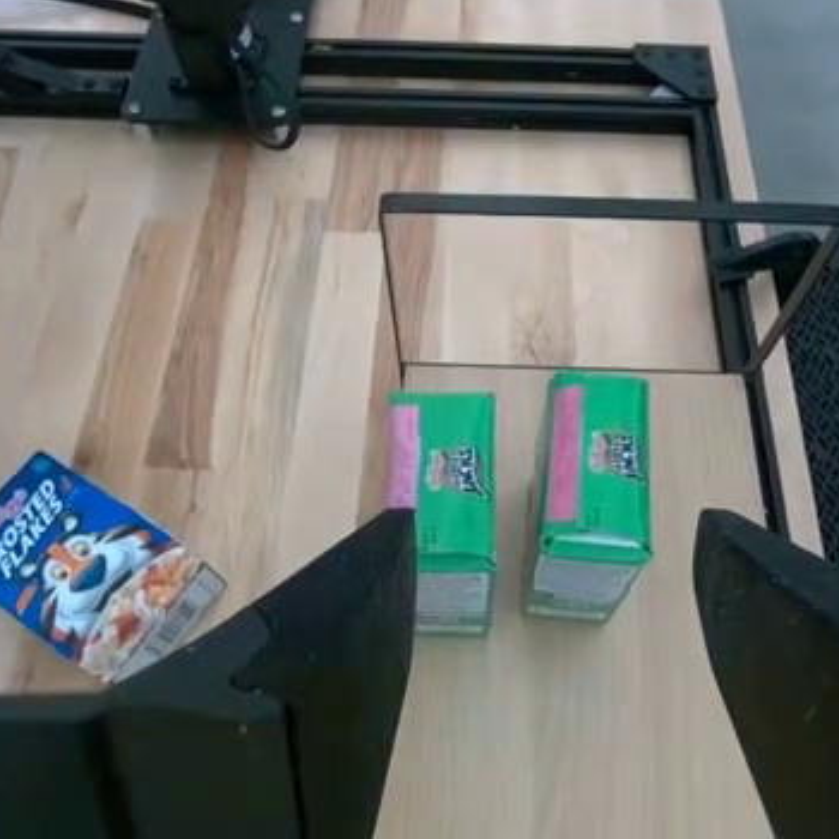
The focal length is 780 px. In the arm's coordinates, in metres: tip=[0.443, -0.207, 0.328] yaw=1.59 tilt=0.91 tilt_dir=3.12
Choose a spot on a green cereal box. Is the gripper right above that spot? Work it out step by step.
Green cereal box: at (598, 526)
Spot straight below the gripper: (472, 782)
Gap right in the picture: about 0.037 m
Gap up in the picture: about 0.069 m
Picture right, in the arm's axes = (cos(yaw), sin(yaw)) = (cos(1.59), sin(1.59)) = (-0.019, 1.000)
Picture up, in the arm's axes = (-sin(yaw), cos(yaw)) = (-1.000, -0.019)
Move = gap right * picture right + gap up * picture up = 0.037 * (-0.019, 1.000) + 0.069 * (-1.000, -0.019) = (-0.070, 0.036) m
Target = tip + move = (0.443, -0.207) + (-0.070, 0.036) = (0.373, -0.171) m
Distance to move = sqrt((-0.070)^2 + 0.036^2) = 0.079 m
Lined up (within 0.02 m)? 0.079 >= 0.02, so no
